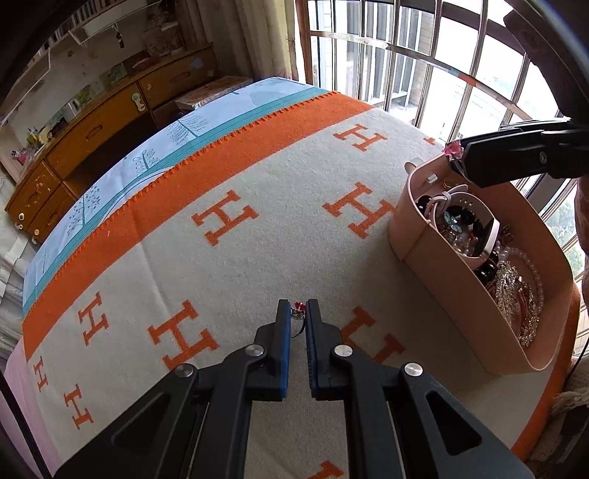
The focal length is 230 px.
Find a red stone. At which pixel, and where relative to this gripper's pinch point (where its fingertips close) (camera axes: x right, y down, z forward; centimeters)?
(297, 308), offset (0.3, 0.4, 1.4)

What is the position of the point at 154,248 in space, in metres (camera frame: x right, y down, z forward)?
(-0.126, -0.001, 0.179)

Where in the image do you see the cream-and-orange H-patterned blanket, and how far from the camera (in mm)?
[258, 177], 206 mm

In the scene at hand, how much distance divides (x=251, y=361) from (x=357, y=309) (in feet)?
0.29

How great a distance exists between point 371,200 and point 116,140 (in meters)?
1.04

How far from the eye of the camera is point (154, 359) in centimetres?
13.2

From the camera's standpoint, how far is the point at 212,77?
721 mm

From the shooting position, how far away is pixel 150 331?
14.3 cm

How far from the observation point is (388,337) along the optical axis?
130 mm

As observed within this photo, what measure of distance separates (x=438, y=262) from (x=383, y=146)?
0.16 m

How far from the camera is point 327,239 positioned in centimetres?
16.8

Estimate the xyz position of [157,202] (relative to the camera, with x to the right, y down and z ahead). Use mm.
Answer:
(-144, -50, 207)

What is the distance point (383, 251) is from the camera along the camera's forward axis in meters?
0.16

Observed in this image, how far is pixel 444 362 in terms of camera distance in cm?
11.5

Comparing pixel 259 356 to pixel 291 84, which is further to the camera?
pixel 291 84

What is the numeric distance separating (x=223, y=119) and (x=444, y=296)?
1.113 feet

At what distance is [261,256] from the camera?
0.17m

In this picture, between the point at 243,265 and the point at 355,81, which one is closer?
the point at 243,265

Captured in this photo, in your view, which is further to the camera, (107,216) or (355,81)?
(355,81)
